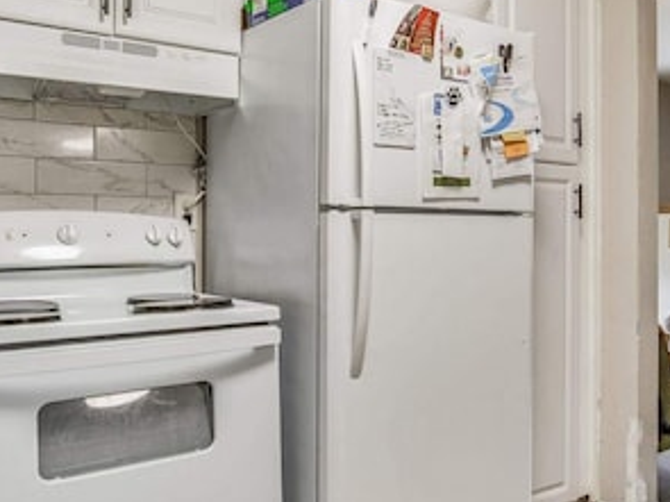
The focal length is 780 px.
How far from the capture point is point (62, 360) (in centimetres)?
175

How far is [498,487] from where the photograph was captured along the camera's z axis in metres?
2.34

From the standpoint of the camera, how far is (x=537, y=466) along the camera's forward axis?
277 centimetres

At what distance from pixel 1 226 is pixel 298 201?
2.61 feet

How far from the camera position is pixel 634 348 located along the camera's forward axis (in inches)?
111

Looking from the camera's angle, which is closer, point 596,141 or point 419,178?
point 419,178

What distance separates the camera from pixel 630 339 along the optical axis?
2841 millimetres

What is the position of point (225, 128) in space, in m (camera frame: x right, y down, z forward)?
(-0.33, -0.39, 2.49)

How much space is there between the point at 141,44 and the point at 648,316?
79.6 inches

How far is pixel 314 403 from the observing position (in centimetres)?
207

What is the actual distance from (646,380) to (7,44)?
7.83 ft

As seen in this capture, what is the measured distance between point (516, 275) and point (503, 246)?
0.11m

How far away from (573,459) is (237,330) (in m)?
1.57

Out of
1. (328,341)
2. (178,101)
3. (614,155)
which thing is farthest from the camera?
(614,155)

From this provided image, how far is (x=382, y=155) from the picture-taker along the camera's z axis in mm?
2052

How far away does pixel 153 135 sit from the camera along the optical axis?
2.55 m

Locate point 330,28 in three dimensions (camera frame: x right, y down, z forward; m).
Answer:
(-0.01, -0.57, 2.01)

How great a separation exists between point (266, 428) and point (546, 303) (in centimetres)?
123

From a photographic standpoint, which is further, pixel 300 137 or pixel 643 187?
pixel 643 187

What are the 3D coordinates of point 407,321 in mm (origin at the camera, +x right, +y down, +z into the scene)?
(202, 191, 2121)

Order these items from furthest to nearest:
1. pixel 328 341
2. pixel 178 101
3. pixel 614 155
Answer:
pixel 614 155, pixel 178 101, pixel 328 341

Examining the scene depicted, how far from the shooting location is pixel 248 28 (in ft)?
7.73

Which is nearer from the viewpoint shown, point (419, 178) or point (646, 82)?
point (419, 178)
